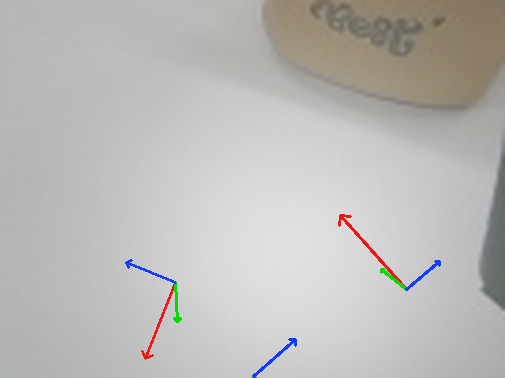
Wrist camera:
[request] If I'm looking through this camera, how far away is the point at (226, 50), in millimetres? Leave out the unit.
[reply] 297
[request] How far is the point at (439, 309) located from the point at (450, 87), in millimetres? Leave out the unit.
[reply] 72
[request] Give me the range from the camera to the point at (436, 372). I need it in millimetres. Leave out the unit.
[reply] 222
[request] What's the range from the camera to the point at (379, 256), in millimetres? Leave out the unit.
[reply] 243
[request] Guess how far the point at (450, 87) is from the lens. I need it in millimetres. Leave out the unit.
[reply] 268
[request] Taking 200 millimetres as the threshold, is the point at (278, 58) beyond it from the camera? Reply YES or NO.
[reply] YES
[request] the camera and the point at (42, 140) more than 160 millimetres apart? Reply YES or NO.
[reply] YES
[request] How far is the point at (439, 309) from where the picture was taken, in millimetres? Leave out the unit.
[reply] 233
